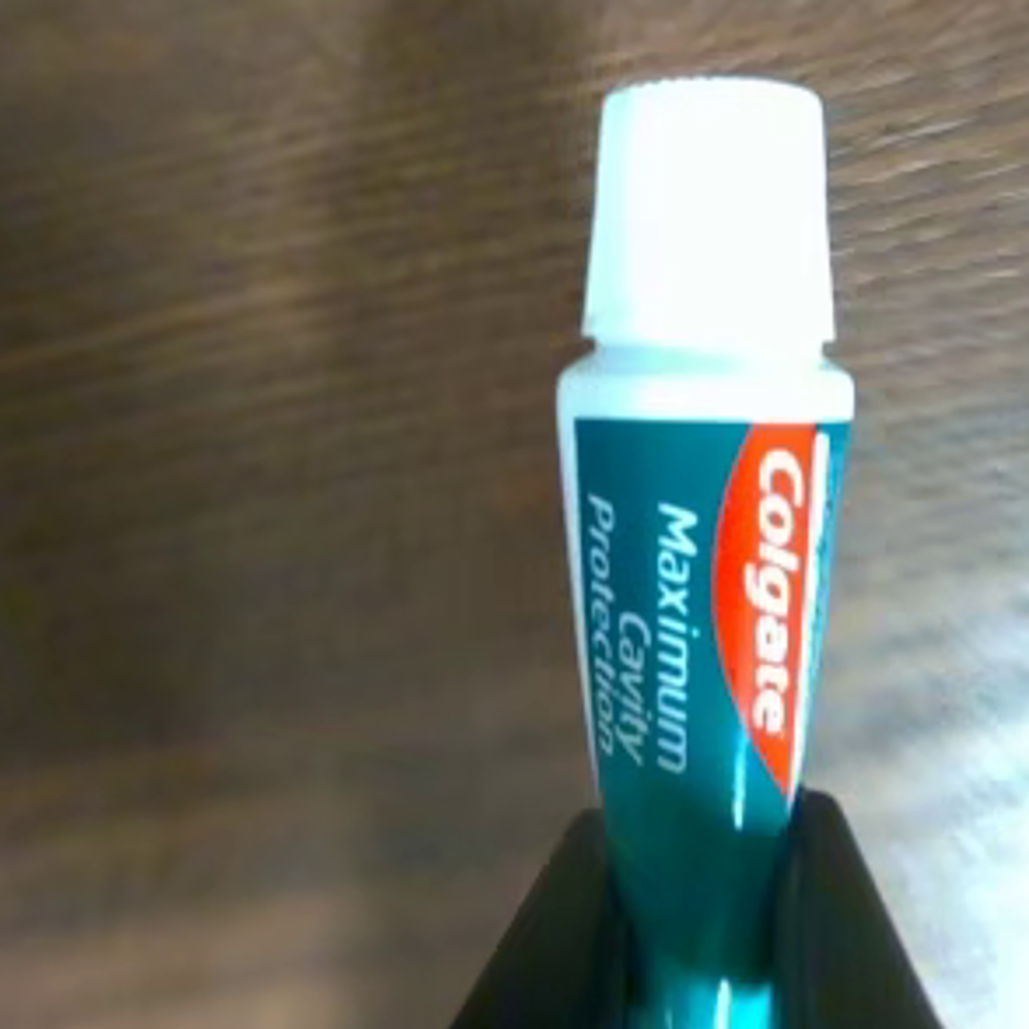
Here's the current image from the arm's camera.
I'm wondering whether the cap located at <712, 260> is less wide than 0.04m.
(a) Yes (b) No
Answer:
a
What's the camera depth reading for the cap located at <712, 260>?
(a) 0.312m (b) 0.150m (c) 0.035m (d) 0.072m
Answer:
d
